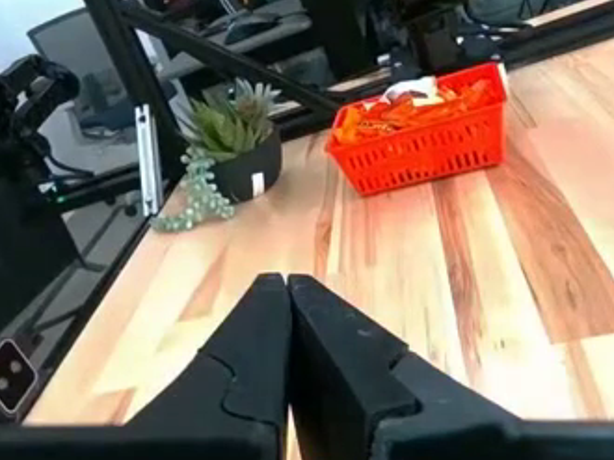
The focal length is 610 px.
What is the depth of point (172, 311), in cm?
50.7
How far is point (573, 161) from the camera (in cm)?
46.2
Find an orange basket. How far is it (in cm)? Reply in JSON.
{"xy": [436, 149], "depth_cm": 50.9}
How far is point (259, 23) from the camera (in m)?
1.231
